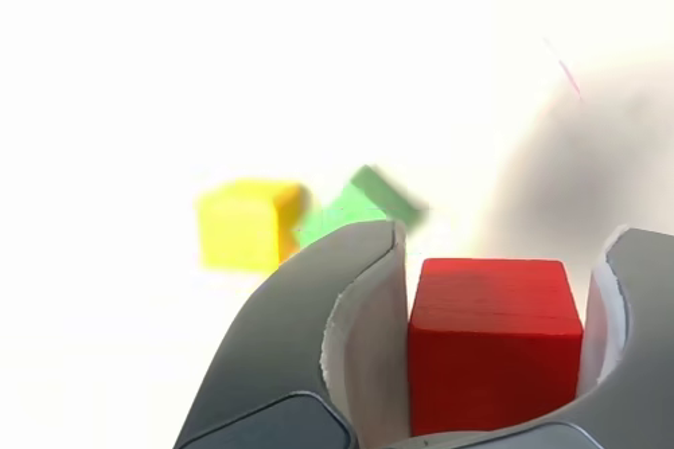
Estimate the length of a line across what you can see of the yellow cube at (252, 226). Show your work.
Physical size ≈ 4.3 cm
Edge pixels: (199, 222), (292, 229)
Size in pixels = √((292 − 199)² + (229 − 222)²) = 93 px
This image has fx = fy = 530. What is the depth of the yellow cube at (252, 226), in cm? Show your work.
Depth = focal length × physical size ÷ size in pixels = 530 × 4.3 ÷ 93 = 24.5 cm
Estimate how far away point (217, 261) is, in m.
0.256
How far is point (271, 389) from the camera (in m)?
0.075
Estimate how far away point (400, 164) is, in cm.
26.6
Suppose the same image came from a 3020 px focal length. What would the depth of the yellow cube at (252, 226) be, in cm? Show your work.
Depth = focal length × physical size ÷ size in pixels = 3020 × 4.3 ÷ 93 = 139.6 cm
